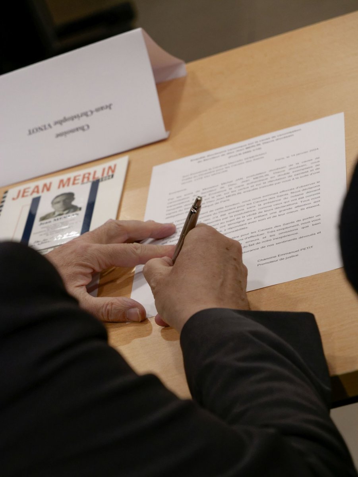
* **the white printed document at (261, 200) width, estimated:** 8.4 inches
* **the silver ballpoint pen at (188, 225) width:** 0.4 inches
